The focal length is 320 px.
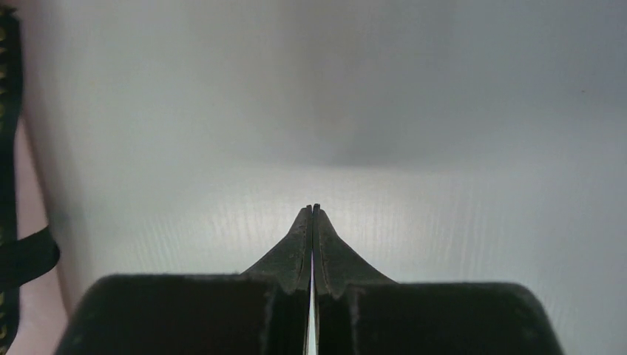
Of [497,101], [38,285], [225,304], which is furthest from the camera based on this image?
[38,285]

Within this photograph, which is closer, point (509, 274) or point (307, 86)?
point (307, 86)

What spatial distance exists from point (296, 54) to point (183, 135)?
7.9cm

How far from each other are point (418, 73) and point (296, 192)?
0.295ft

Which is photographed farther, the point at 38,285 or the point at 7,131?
the point at 38,285

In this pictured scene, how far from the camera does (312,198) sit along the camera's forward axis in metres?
0.184

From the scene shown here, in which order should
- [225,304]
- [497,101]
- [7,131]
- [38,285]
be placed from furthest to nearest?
[38,285] > [7,131] > [497,101] > [225,304]

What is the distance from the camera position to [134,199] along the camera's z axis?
0.652ft

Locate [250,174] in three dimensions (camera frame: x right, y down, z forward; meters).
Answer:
(-0.038, -0.002, 0.184)

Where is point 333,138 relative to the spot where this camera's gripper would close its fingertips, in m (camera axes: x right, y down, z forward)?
(0.011, -0.038, 0.023)

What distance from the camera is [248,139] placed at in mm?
177

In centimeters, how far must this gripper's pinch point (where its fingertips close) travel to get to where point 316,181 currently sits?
3.5

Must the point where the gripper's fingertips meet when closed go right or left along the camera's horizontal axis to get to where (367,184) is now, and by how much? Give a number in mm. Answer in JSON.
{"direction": "right", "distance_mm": 30}

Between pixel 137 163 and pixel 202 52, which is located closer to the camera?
pixel 202 52

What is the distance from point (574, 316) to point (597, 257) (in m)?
0.041

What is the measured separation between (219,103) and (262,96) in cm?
2.5

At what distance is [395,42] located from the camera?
0.153 metres

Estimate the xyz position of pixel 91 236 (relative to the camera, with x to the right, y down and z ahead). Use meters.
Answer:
(-0.152, 0.040, 0.213)

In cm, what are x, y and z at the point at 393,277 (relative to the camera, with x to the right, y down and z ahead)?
(4.8, 6.2, 19.6)

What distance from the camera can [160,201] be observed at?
19.7cm

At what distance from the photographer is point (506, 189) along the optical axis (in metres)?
0.170

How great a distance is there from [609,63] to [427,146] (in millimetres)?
88

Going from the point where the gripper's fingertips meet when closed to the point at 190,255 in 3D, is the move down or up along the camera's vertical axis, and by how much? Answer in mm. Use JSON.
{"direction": "down", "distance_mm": 34}

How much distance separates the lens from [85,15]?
0.165 meters

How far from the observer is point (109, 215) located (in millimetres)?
206

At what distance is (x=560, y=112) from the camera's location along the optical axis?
155 mm

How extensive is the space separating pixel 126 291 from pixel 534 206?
196 mm
